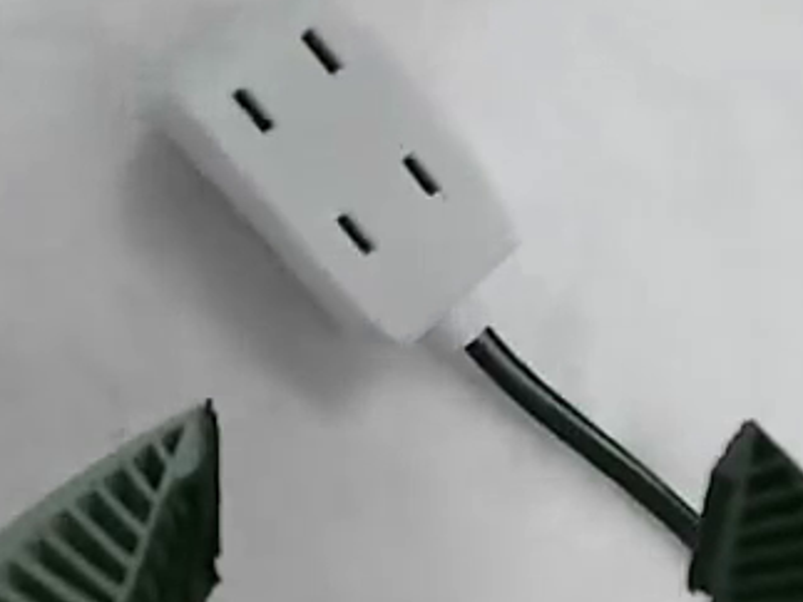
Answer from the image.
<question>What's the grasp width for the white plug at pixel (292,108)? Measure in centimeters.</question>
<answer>Around 3.1 centimeters, I'd say.</answer>
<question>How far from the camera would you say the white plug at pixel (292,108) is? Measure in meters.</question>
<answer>The camera is 0.164 meters from the white plug at pixel (292,108).</answer>
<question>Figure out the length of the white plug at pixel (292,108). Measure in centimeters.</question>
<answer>Around 5.4 centimeters long.</answer>
